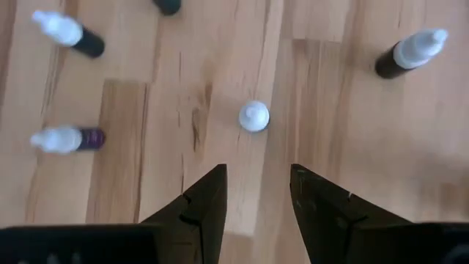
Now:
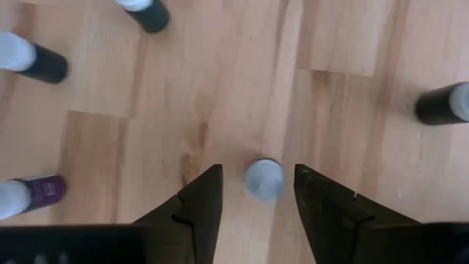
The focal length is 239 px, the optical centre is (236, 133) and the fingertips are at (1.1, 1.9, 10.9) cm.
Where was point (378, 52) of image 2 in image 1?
[346, 21]
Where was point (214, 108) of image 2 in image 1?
[217, 73]
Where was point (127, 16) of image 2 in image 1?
[149, 2]
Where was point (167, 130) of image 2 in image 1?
[181, 91]
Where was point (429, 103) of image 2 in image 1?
[383, 59]
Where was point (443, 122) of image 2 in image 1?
[396, 75]
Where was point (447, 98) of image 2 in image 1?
[392, 53]
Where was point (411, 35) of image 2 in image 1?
[372, 6]
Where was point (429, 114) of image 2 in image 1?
[384, 68]
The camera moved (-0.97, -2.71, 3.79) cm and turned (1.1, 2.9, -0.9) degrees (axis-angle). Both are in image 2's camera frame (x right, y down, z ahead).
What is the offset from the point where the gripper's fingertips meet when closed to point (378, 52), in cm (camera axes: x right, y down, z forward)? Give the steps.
In image 1: (346, 21)
Lens distortion: small
Without the rotation = (346, 21) rotated by (-1.1, -2.9, 0.9) degrees = (332, 30)
Disparity in x = 332 − 378 = -46 px
Pixels from centre = 332 − 236 = 96 px
Depth = (focal length × move right − pixels from centre × move ahead) / disparity = (239 × (-0.97) − 96 × 3.79) / (-46) = (-231.83 − 363.84) / (-46) = -595.67 / (-46) = 12.9 cm
Right of the camera ≈ 7.8 cm
Down from the camera ≈ -4.4 cm
From the fingertips = (right, down, depth) − fingertips = (7.8, -4.4, 12.9) − (1.1, 1.9, 10.9) = (6.7, -6.3, 2.0) cm
Between the fingers? no
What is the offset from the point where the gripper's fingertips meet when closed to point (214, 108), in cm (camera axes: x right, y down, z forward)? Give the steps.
In image 1: (217, 73)
Lens distortion: small
Without the rotation = (217, 73) rotated by (-1.1, -2.9, 0.9) degrees = (206, 77)
Disparity in y = 77 − 108 = -31 px
Pixels from centre = 77 − 133 = -56 px
Depth = (focal length × move down − pixels from centre × move ahead) / disparity = (239 × (-2.71) − (-56) × 3.79) / (-31) = (-647.69 − (-212.24)) / (-31) = -435.45 / (-31) = 14.0 cm
Right of the camera = (x − centre x) × depth / focal length = (214 − 236) × 14.0 / 239 = -1.3 cm
Down from the camera = (y − centre y) × depth / focal length = (108 − 133) × 14.0 / 239 = -1.5 cm
From the fingertips = (right, down, depth) − fingertips = (-1.3, -1.5, 14.0) − (1.1, 1.9, 10.9) = (-2.4, -3.4, 3.1) cm
Between the fingers? no
